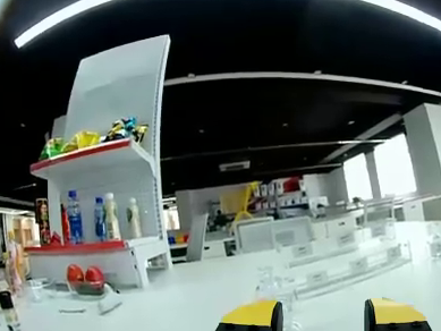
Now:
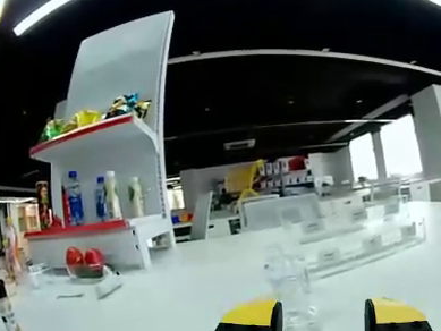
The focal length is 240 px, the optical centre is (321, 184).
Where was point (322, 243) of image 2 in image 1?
[311, 265]
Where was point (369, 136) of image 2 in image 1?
[362, 156]
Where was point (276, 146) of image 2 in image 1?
[270, 168]
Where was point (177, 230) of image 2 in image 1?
[173, 251]
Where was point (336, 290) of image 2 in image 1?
[322, 309]
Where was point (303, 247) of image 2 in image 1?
[293, 270]
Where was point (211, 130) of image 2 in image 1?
[206, 152]
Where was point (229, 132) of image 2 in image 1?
[224, 153]
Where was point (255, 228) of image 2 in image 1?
[250, 250]
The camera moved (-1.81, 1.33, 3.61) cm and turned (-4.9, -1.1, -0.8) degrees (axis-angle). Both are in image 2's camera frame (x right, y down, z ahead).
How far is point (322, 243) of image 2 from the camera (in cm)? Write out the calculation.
In image 1: (311, 265)
Lens distortion: small
With the camera's turn undone = (311, 265) rotated by (4.9, 1.1, 0.8) degrees = (315, 243)
Shift in x = 315 - 322 = -7 px, too small to triangulate
Depth by eye ≈ 50.6 cm
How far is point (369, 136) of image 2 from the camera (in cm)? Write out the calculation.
In image 1: (362, 156)
Lens distortion: small
With the camera's turn undone = (362, 156) rotated by (4.9, 1.1, 0.8) degrees = (368, 135)
Shift in x = 368 - 369 = -1 px, too small to triangulate
Depth by eye ≈ 577.3 cm
